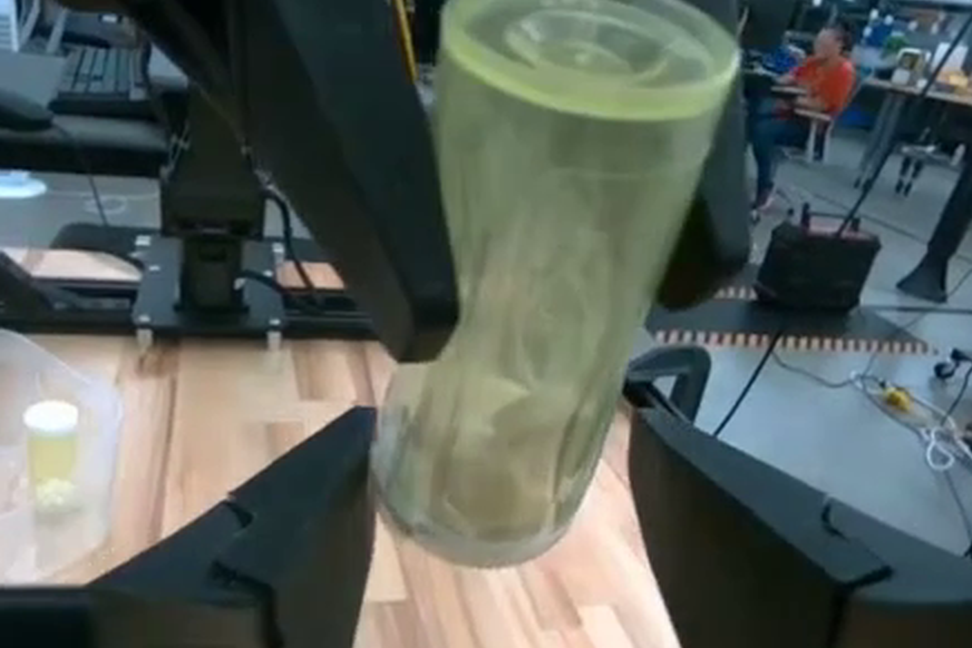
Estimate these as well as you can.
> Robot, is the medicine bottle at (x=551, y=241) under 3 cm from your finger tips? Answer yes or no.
no
